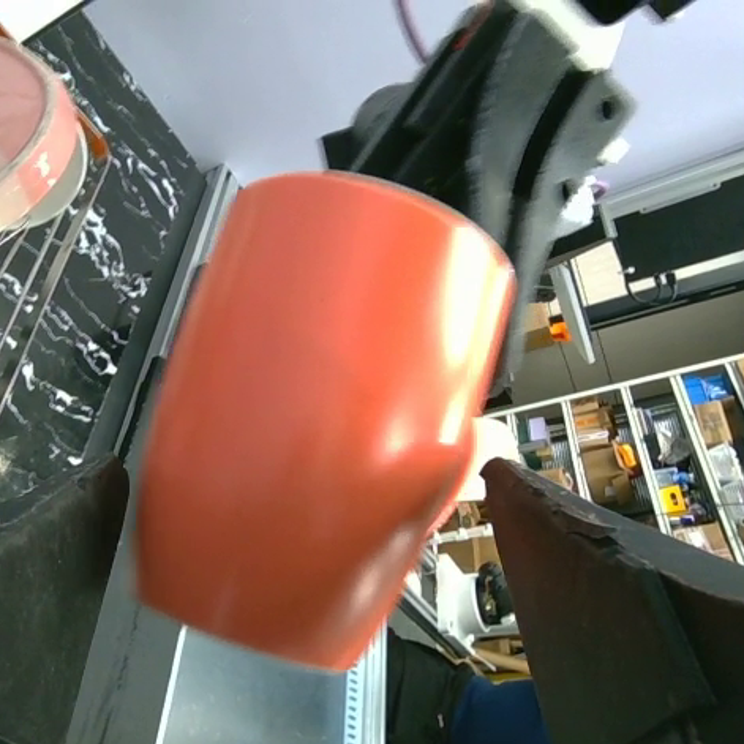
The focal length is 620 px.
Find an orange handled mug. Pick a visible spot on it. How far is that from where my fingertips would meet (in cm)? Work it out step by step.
Where the fingertips would meet: at (307, 465), depth: about 14.9 cm
Orange handled mug: at (310, 449), depth: about 12.1 cm
Forward = object depth - fingertip depth = 12.1 - 14.9 = -2.8 cm
Right of the fingertips: about 0.1 cm
Down from the fingertips: about -0.7 cm
Distance = sqrt(forward^2 + right^2 + down^2) = sqrt((-2.8)^2 + 0.1^2 + (-0.7)^2) = 2.9 cm
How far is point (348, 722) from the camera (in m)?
0.807
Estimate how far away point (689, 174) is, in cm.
86.5
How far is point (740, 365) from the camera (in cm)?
377.2
